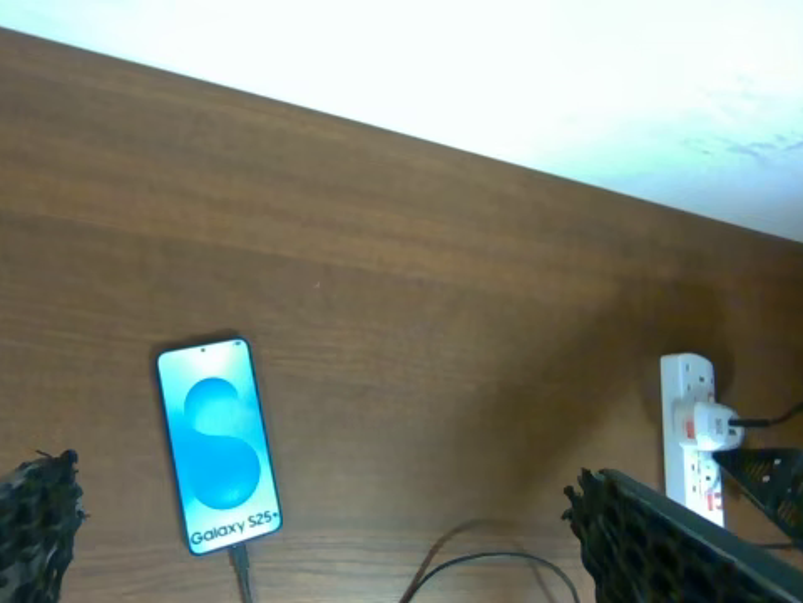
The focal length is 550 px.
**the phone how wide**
Approximately 7.2 centimeters.

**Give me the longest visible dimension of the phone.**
It's about 15.7 centimeters long.

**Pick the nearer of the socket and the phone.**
Looks like the phone.

